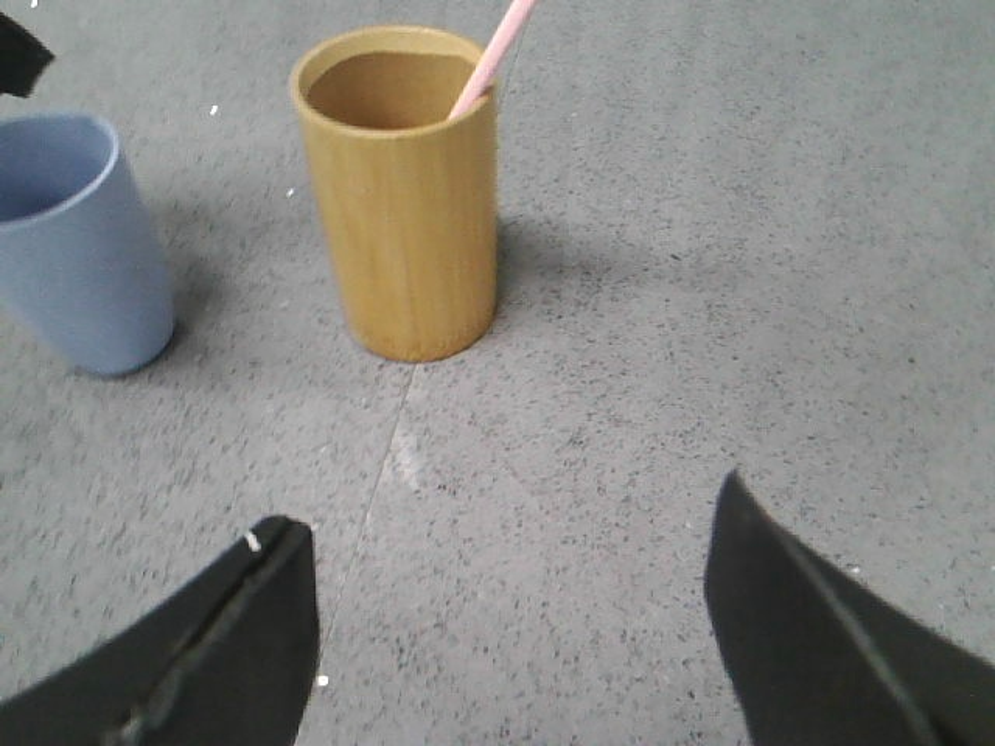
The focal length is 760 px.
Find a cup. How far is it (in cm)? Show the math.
Position in the image: (406, 182)
Edge pixels: (320, 212), (494, 171)
Span in the image = sqrt((494 - 320)^2 + (212 - 171)^2) = 179 px
Real span ≈ 7.5 cm
Distance = focal length * real span / span in the image = 760 * 7.5 / 179 = 31.8 cm
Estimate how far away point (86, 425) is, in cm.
36.1
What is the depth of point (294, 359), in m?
0.38
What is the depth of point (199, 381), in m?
0.38
